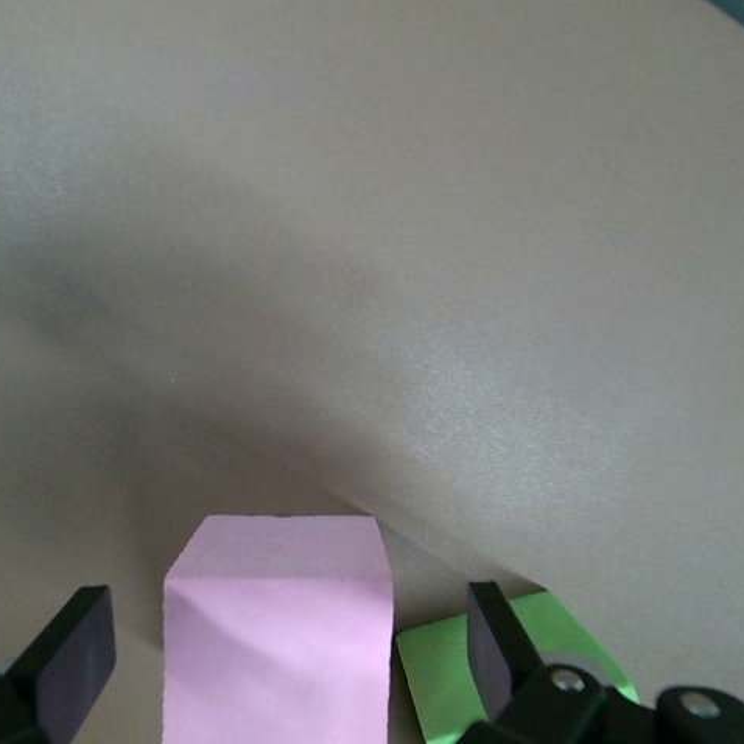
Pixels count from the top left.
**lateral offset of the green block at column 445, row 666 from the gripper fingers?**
Right: 4.8 centimetres

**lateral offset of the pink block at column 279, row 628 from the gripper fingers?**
Left: 0.3 centimetres

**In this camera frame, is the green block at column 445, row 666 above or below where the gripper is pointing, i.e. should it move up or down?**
Down

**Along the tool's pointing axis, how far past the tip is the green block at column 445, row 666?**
2.8 centimetres

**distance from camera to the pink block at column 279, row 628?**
16.2 centimetres

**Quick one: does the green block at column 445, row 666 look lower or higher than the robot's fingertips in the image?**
Lower

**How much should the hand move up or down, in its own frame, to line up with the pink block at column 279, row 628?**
Down: 0.9 centimetres

